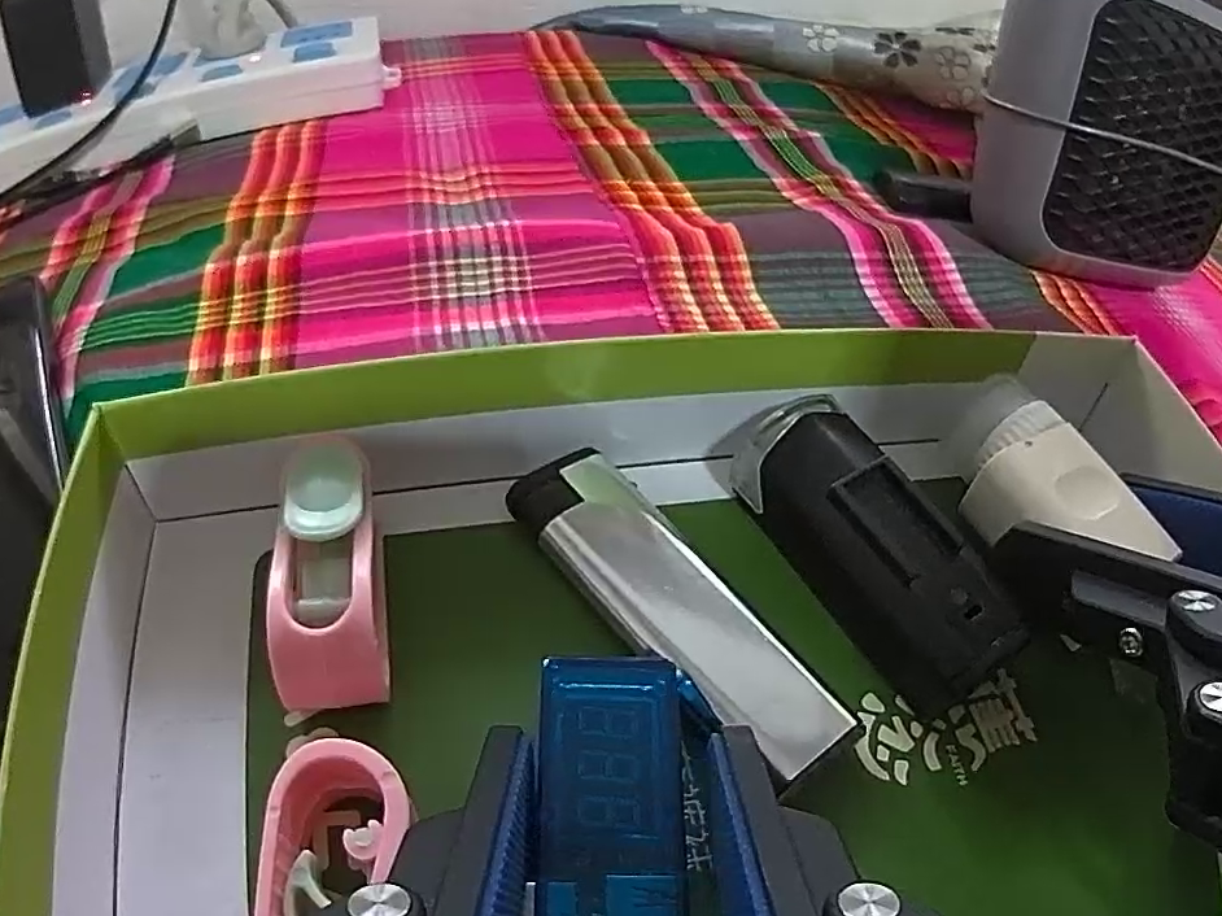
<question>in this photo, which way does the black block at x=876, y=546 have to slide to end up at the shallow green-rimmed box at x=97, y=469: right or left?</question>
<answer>Left</answer>
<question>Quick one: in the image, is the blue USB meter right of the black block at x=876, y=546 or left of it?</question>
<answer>Left</answer>
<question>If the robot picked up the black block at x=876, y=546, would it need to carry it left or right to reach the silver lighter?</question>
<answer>Left</answer>
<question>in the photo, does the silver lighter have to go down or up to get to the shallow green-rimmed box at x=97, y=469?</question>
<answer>Up</answer>
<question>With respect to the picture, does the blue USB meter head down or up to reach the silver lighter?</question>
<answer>Up</answer>
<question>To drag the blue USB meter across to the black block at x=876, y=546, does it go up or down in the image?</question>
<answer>Up</answer>
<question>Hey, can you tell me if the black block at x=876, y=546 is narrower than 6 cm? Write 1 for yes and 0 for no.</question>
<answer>1</answer>
